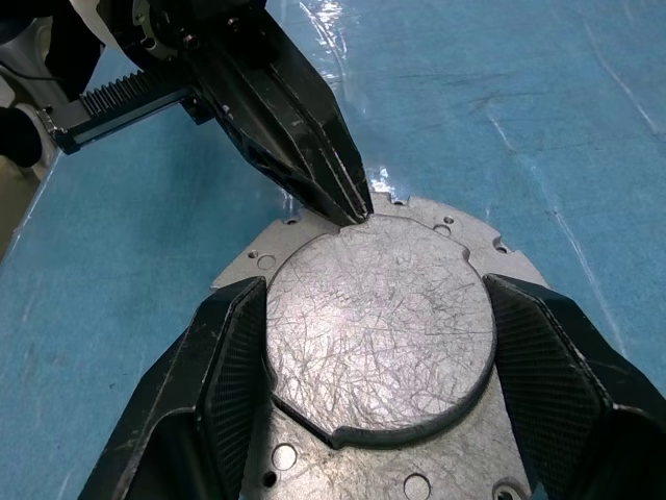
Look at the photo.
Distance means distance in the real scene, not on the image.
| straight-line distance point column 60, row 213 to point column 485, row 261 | 178 mm |
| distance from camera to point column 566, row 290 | 141 mm |
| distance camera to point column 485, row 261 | 107 mm |
